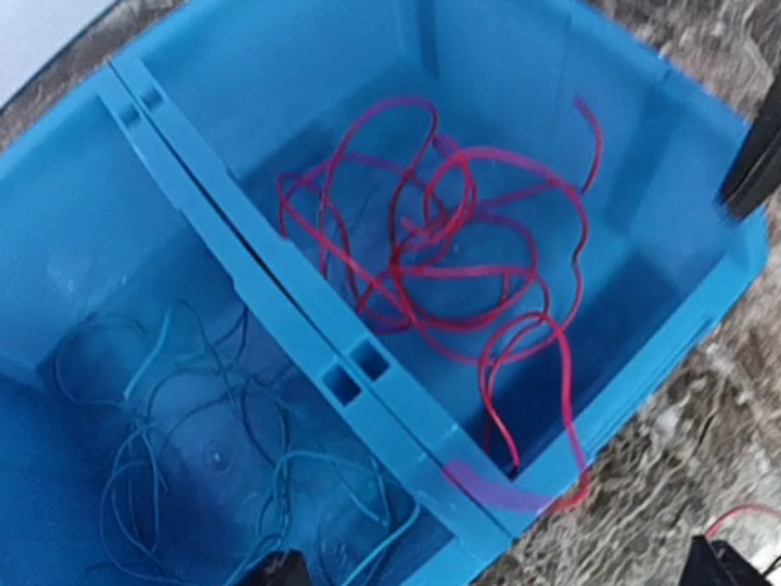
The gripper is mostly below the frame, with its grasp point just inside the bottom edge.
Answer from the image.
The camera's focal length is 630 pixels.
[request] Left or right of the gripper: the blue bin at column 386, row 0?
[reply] left
